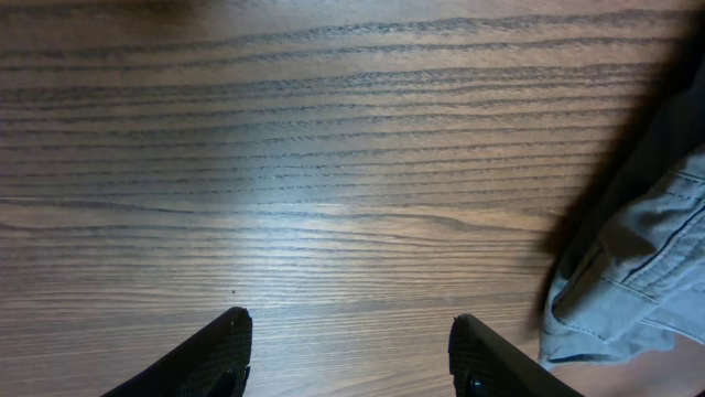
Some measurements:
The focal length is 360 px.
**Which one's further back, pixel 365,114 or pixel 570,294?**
Pixel 570,294

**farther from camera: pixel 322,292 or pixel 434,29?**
Pixel 322,292

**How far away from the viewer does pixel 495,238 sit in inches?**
8.1 in

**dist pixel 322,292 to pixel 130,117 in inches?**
5.0 in

